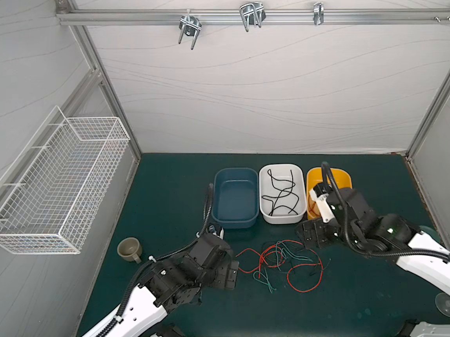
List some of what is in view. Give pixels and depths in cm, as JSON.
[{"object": "green cable", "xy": [263, 278], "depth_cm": 88.5}, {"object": "black cable in white bin", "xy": [288, 191], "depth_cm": 109.4}, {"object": "tangled black cables", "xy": [258, 294], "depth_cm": 86.2}, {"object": "metal crossbar rail", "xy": [239, 17], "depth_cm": 68.4}, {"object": "beige mug", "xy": [129, 249], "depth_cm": 93.0}, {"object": "small metal hook clamp", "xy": [318, 17], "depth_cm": 79.3}]
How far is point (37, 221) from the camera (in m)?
0.65
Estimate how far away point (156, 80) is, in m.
0.99
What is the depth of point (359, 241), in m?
0.55
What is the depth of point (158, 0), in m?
0.81
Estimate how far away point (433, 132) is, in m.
1.13
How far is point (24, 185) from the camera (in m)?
0.63
